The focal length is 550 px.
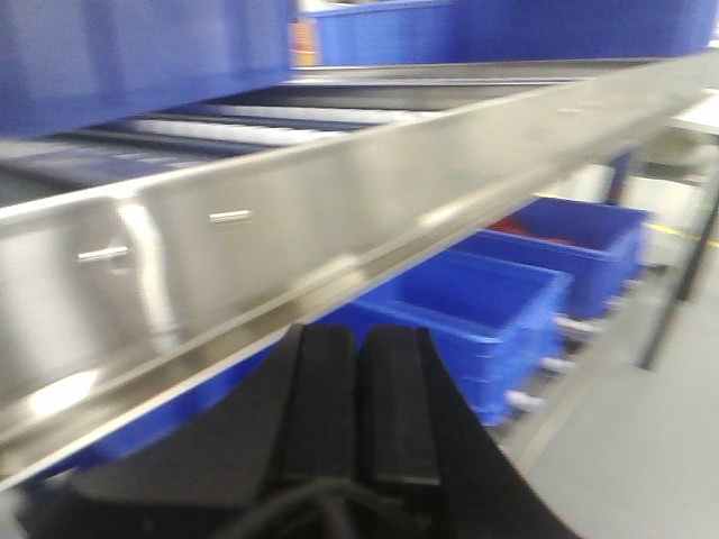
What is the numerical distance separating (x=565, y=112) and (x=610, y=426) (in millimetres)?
1278

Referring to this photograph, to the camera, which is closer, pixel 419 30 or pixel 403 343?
pixel 403 343

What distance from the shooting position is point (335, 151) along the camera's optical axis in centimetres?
29.0

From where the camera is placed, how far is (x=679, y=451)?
144.3 cm

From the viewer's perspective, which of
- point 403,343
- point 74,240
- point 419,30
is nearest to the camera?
point 403,343

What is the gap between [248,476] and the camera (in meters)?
0.07

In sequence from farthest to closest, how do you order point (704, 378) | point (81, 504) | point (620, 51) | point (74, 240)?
point (704, 378) → point (620, 51) → point (74, 240) → point (81, 504)

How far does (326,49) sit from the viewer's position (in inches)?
60.29

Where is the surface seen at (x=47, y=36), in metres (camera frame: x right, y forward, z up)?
(-0.239, 0.451, 0.168)

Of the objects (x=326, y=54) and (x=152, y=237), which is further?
(x=326, y=54)

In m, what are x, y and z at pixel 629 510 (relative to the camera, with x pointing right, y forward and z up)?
(0.644, 1.272, -0.603)

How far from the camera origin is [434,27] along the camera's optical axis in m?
1.32

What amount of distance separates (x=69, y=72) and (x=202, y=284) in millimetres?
333

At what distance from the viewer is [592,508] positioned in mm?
1273

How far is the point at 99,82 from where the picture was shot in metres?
0.50

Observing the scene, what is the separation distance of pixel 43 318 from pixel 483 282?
87.1 cm

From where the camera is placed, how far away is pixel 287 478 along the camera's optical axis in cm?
7.2

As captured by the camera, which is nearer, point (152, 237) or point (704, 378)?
point (152, 237)

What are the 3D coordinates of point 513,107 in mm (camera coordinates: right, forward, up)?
(131, 437, 108)

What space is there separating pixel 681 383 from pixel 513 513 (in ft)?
6.40

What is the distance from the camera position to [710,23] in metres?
1.03

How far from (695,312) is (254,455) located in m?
2.41

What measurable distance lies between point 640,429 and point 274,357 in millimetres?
1693
